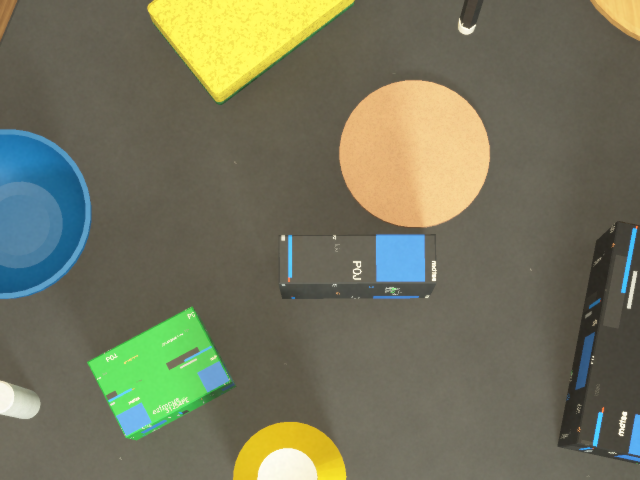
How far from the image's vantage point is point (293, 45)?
0.931 metres

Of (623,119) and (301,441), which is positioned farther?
(623,119)

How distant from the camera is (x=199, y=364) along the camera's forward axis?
0.862 m

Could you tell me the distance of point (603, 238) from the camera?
894 mm

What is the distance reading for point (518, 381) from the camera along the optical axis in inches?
35.82

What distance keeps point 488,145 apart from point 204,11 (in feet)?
0.624

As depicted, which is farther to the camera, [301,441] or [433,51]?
[433,51]

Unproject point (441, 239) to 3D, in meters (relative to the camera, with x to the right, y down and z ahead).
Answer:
(0.074, 0.000, 0.924)

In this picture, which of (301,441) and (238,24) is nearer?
(301,441)

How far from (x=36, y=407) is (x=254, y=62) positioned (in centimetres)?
24.2

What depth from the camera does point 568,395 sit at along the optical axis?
901 millimetres

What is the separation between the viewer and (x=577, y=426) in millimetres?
841

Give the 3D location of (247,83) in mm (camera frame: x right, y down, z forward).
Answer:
(-44, -96, 935)

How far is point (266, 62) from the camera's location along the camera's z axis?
36.31 inches

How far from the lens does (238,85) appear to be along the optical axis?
3.031ft

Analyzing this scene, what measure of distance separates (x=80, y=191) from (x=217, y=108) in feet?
0.332

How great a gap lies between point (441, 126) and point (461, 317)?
117 mm

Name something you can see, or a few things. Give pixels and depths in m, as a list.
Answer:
- cylinder (18, 401): 0.846 m
